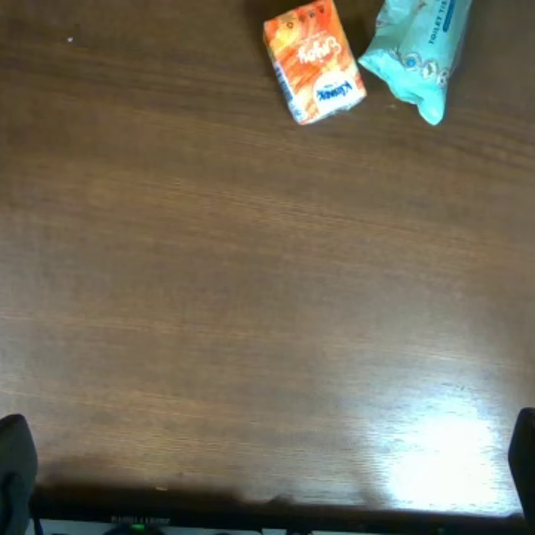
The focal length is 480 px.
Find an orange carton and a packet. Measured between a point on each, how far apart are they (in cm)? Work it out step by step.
Orange carton: at (306, 42), depth: about 34.1 cm
Packet: at (412, 57), depth: about 33.8 cm
Gap in the image plane: about 7.5 cm
Depth gap = 34.1 - 33.8 = 0.3 cm
Total distance = sqrt(gap in the image plane^2 + depth gap^2) = sqrt(7.5^2 + 0.3^2) = 7.5 cm
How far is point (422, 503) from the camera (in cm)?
43.3
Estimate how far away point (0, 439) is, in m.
0.085
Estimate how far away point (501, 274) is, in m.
0.417
